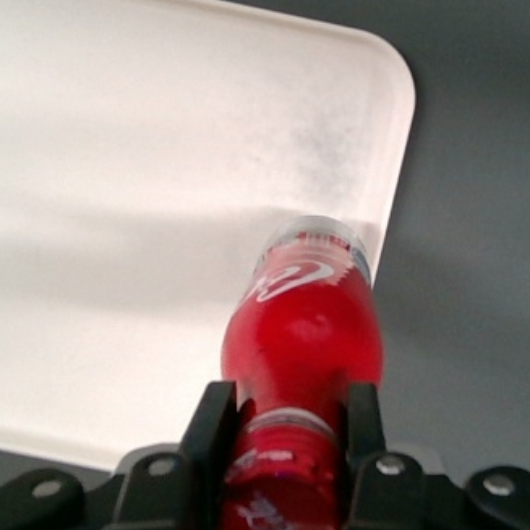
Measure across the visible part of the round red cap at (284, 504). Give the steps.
True size ≈ 2.2 cm
Edges: (222, 504), (337, 504)
Apparent size = 337 - 222 = 115 px
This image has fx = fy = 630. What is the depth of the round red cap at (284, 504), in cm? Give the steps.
Distance = focal length * true size / apparent size = 630 * 2.2 / 115 = 12.1 cm
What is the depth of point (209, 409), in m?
0.134
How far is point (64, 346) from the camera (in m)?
0.353
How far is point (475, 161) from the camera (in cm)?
33.4
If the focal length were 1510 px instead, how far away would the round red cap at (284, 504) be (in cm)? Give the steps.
Distance = focal length * true size / apparent size = 1510 * 2.2 / 115 = 28.9 cm
